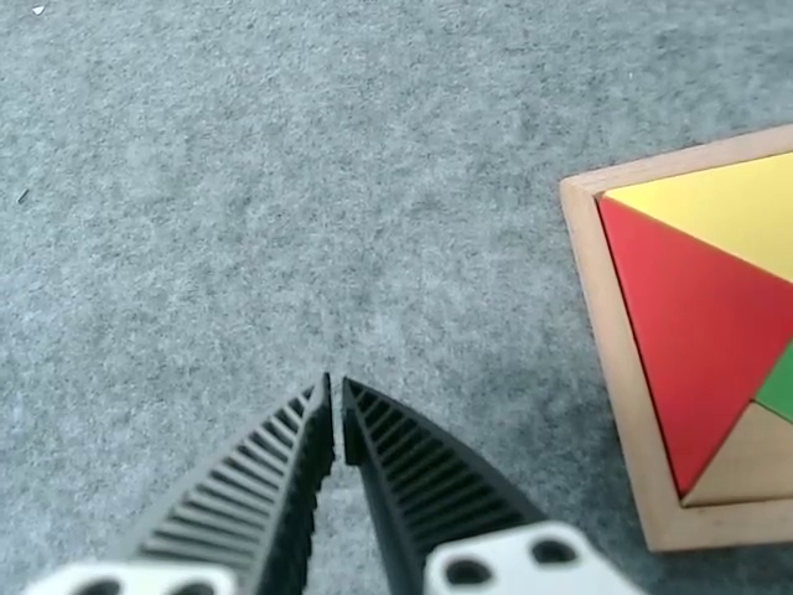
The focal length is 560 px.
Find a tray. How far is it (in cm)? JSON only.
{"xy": [620, 373], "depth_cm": 16.1}
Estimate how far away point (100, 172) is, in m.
0.284
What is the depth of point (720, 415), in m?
0.146
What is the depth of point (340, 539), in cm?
17.4
